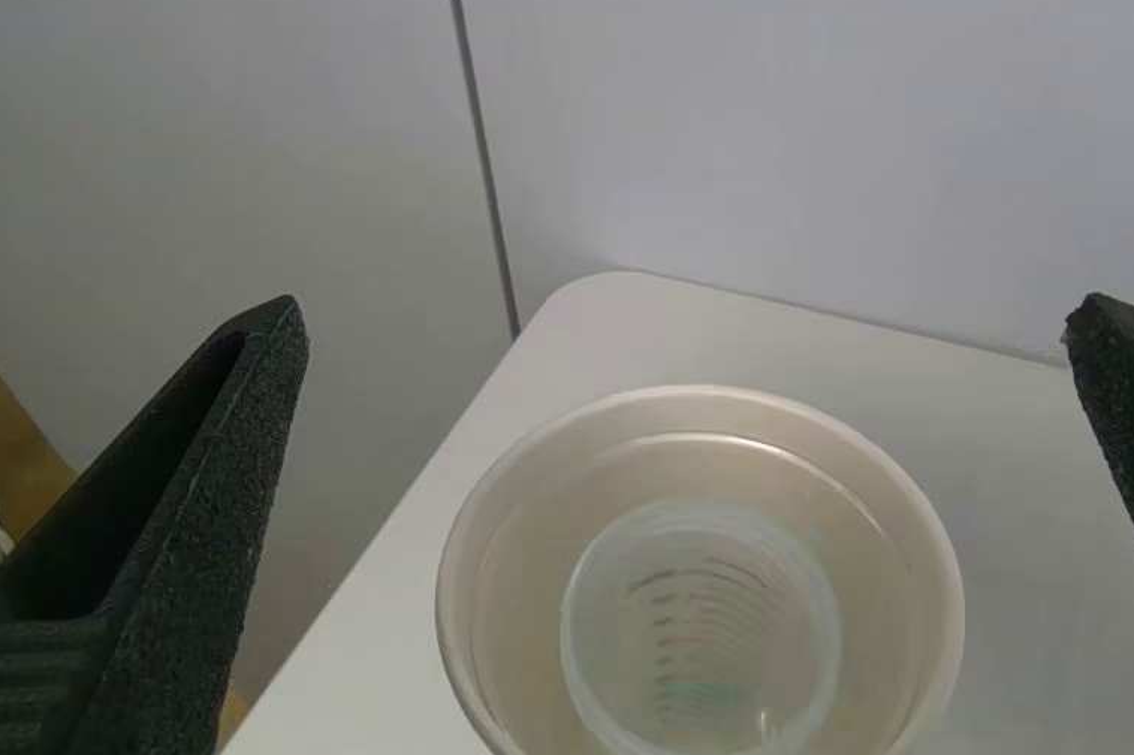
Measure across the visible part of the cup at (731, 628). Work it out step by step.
Physical size ≈ 8.0 cm
Endpoints: (439, 628), (962, 628)
Size in pixels = 962 - 439 = 523 px
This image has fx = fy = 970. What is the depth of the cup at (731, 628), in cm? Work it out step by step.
Depth = focal length * physical size / size in pixels = 970 * 8.0 / 523 = 14.8 cm
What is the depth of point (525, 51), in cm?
30.8
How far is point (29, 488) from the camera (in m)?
1.264
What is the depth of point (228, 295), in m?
0.516
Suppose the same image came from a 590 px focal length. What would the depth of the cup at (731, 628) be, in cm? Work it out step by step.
Depth = focal length * physical size / size in pixels = 590 * 8.0 / 523 = 9.0 cm
